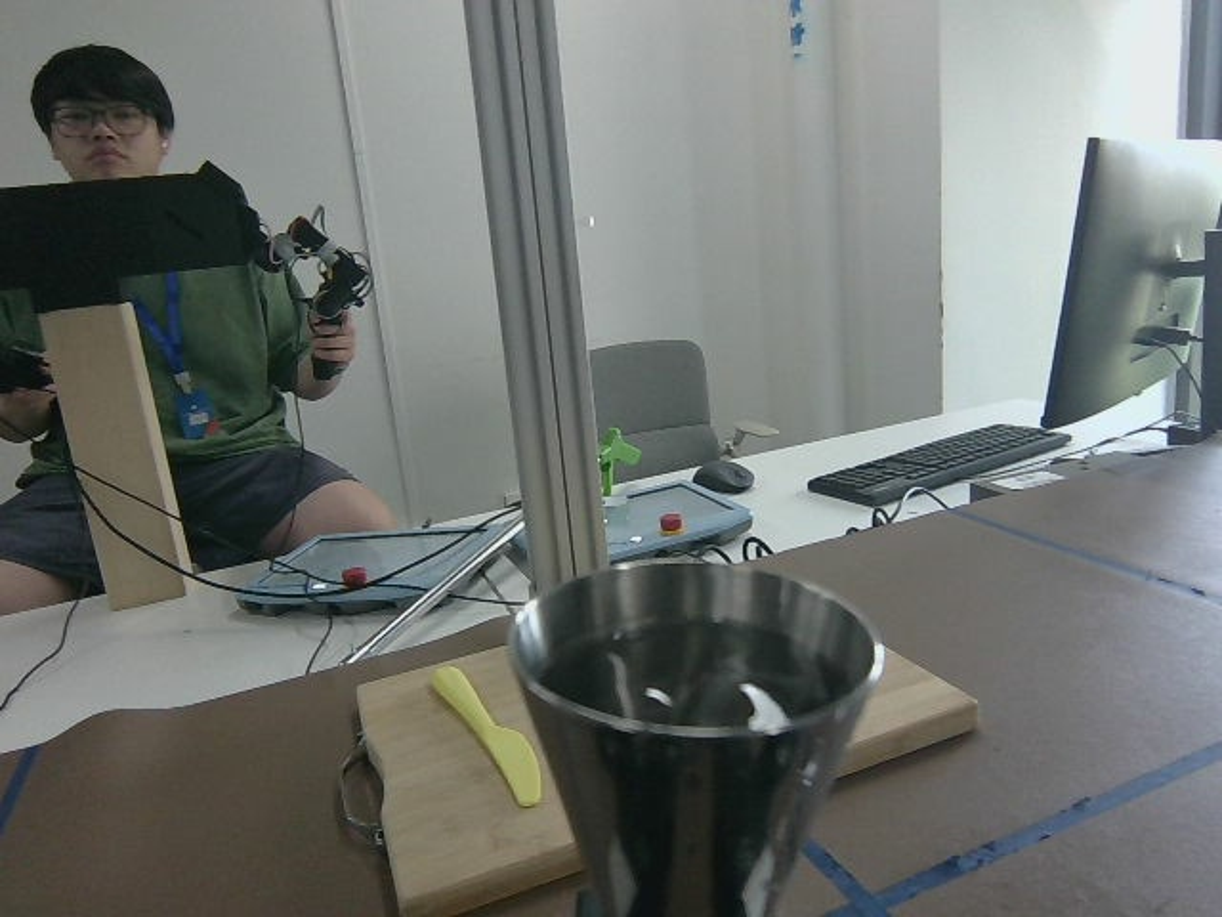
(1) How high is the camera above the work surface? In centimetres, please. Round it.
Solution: 29
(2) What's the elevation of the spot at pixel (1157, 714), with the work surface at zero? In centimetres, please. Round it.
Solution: 0
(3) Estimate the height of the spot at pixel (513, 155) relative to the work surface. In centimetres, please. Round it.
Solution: 36
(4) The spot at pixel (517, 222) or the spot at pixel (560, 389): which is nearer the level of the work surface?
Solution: spot at pixel (560, 389)
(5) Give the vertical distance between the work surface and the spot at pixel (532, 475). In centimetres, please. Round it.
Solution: 13
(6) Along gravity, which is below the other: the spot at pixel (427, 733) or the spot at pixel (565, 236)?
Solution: spot at pixel (427, 733)
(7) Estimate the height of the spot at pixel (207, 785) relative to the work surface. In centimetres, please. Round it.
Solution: 0
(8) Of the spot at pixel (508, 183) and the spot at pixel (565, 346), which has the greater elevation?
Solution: spot at pixel (508, 183)
